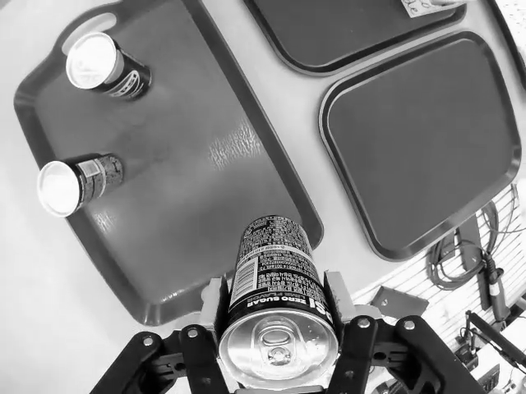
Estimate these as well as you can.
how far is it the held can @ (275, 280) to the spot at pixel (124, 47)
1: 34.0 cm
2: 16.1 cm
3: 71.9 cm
1
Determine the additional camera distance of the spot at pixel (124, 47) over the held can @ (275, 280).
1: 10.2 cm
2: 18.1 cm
2
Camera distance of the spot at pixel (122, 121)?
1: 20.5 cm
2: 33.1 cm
2
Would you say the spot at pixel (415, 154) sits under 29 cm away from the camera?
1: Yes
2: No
2
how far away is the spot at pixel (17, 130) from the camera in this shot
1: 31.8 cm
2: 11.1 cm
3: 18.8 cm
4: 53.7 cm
1
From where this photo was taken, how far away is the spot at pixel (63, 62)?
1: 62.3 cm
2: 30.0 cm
2
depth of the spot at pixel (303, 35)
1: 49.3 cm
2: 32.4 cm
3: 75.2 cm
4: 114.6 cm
2
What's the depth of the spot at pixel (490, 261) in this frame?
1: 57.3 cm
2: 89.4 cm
1
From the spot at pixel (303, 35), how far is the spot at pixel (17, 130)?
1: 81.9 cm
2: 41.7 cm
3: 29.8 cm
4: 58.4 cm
2
